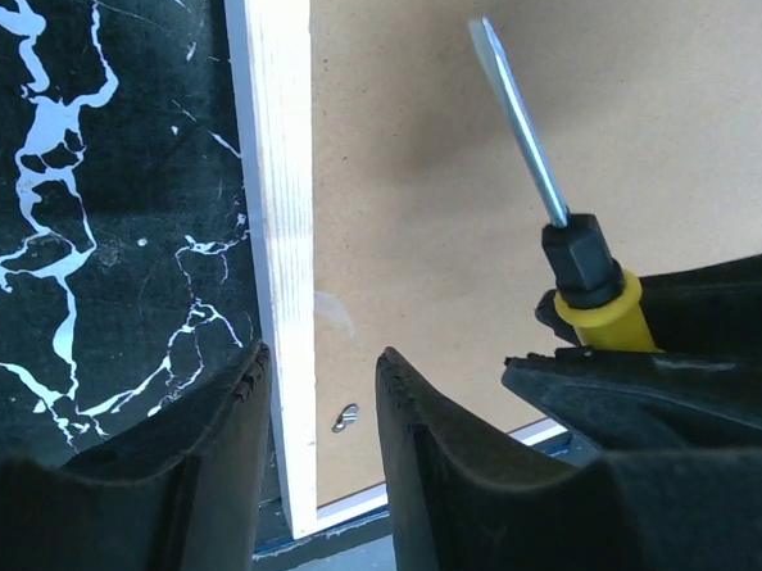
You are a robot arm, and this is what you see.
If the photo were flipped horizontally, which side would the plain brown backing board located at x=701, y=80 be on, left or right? Left.
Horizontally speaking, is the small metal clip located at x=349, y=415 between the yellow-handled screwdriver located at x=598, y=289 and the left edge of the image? Yes.
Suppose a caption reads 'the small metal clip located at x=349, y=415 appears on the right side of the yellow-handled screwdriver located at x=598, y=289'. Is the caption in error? Yes.
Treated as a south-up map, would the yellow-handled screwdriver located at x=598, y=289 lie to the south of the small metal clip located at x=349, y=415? Yes.
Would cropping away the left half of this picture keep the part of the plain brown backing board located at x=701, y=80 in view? Yes.
